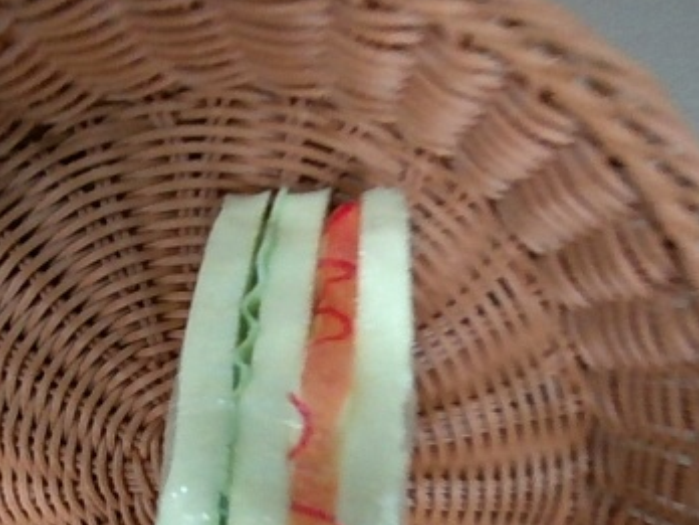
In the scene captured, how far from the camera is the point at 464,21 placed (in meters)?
0.164

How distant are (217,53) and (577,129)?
8.5 cm

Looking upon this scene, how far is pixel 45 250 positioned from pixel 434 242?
11.0cm

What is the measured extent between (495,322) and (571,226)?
3.6cm

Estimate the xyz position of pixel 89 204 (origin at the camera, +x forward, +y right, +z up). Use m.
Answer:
(0.217, -0.073, 0.016)

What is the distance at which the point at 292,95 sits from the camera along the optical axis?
20.7 centimetres

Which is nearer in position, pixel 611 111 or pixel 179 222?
pixel 611 111

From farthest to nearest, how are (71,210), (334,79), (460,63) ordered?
(71,210)
(334,79)
(460,63)

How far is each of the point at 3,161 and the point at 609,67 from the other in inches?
6.18

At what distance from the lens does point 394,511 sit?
0.505ft

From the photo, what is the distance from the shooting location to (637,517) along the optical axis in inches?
8.45

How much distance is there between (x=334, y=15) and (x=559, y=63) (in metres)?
0.048

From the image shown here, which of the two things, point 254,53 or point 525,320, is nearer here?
point 254,53

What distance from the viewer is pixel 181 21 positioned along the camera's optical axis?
180mm

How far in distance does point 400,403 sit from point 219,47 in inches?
3.70

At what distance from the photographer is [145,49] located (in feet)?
0.627

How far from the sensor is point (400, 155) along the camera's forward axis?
21.2 cm

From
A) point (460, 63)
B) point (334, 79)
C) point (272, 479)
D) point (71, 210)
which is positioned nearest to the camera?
point (272, 479)

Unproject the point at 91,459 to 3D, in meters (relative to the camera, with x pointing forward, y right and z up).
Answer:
(0.229, -0.079, -0.060)

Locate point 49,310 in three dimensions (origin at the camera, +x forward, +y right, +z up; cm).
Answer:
(22.3, -8.8, -1.4)

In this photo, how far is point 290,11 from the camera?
17.4 centimetres

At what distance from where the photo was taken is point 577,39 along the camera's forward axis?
166 mm

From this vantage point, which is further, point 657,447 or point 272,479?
point 657,447
